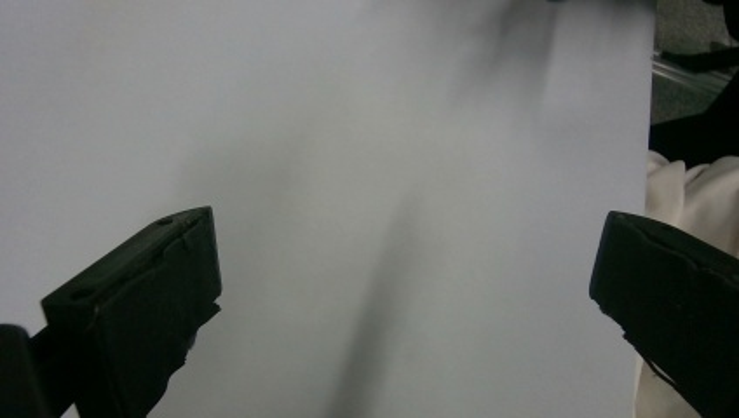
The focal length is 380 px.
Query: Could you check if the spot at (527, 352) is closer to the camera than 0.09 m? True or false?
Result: False
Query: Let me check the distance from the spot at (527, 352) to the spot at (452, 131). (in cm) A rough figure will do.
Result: Just about 13 cm.
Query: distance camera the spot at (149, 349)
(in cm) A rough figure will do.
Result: Depth: 7 cm.
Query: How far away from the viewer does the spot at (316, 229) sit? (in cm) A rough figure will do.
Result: I'd estimate 20 cm.
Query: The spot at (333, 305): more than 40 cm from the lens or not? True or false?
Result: False
